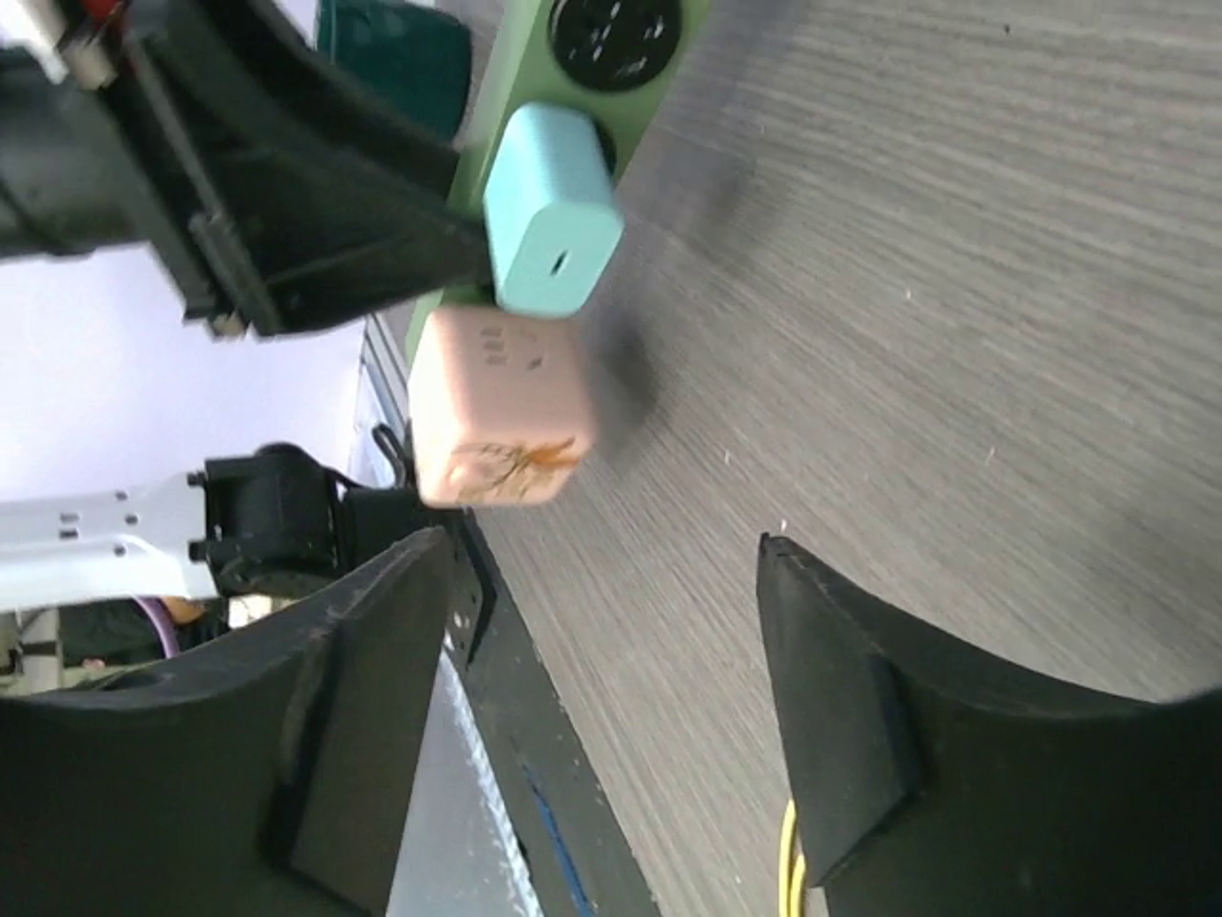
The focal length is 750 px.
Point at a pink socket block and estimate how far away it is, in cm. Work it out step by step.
Pixel: (499, 386)
Endpoints: (409, 408), (592, 402)
Size in pixels = √((592 − 409)² + (408 − 402)²) = 183 px
True size ≈ 6.6 cm
Distance from the camera = focal length × true size ÷ size in pixels = 750 × 6.6 ÷ 183 = 27.0 cm
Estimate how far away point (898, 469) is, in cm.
19.4
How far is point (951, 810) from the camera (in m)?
0.063
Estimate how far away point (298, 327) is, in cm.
24.4
